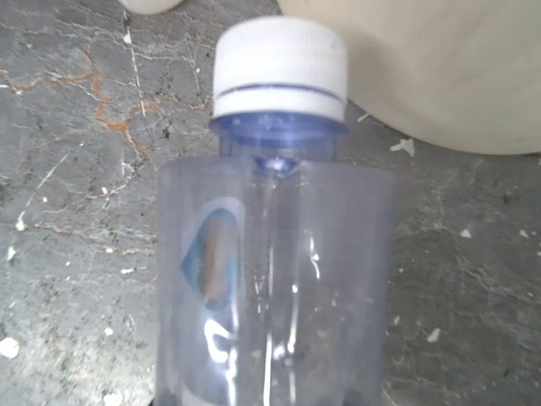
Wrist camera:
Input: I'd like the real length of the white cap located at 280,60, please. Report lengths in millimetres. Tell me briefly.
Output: Along its longest axis, the white cap located at 280,60 measures 29 mm.
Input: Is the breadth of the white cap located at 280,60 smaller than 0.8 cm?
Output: Nope
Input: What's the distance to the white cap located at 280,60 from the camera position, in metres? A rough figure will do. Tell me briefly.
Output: The white cap located at 280,60 lies at roughly 0.07 m from the camera.
